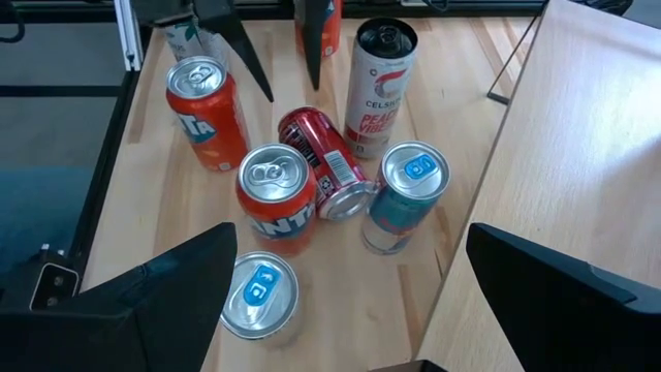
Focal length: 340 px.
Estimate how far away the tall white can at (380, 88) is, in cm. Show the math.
Actual size: about 5.2 cm
Edges: (349, 81), (402, 94)
Size in the image = sqrt((402 - 349)^2 + (94 - 81)^2) = 55 px
Distance = focal length * actual size / size in the image = 340 * 5.2 / 55 = 32.1 cm
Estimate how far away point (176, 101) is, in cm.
29.6
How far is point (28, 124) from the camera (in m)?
1.469
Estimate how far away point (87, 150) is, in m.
1.405
